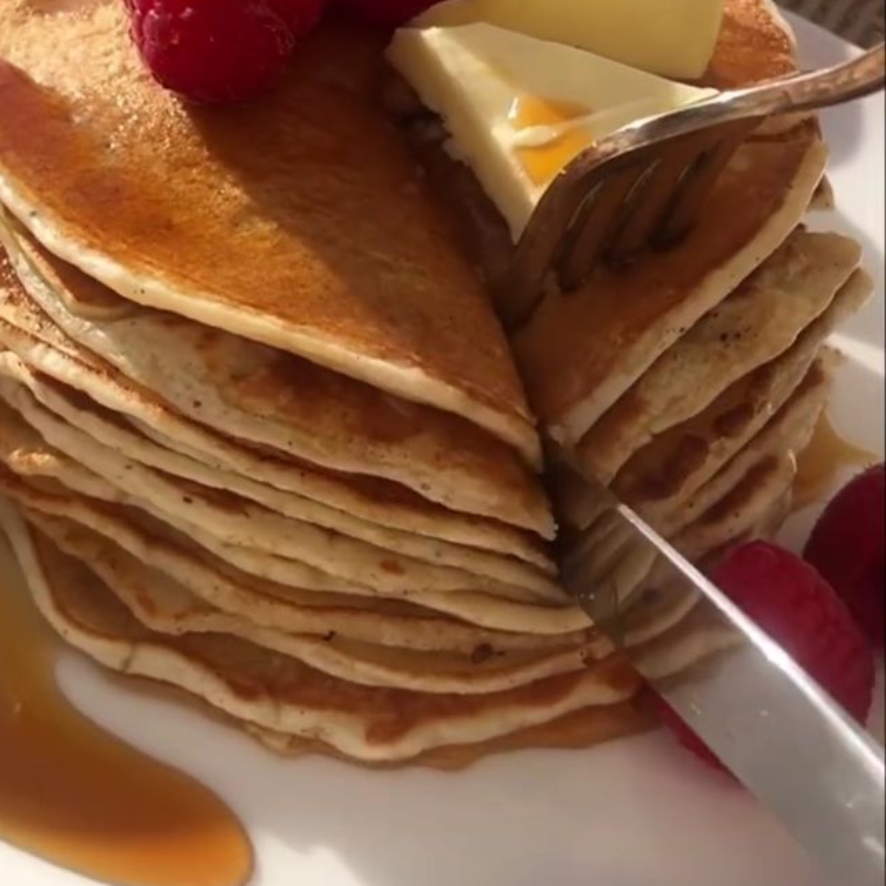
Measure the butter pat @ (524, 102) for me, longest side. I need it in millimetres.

40 millimetres.

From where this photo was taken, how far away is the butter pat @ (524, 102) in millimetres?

About 316 millimetres.

